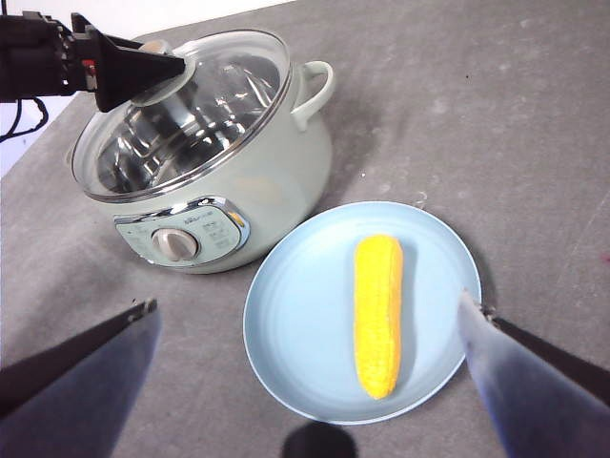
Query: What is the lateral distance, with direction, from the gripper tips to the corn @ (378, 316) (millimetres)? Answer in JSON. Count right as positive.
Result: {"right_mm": 50}
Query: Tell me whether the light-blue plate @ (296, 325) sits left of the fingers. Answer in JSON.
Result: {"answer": true}
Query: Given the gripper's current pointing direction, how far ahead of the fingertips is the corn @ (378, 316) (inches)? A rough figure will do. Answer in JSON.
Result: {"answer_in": 6}
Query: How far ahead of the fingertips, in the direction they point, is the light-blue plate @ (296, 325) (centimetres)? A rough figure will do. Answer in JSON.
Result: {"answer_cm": 21}
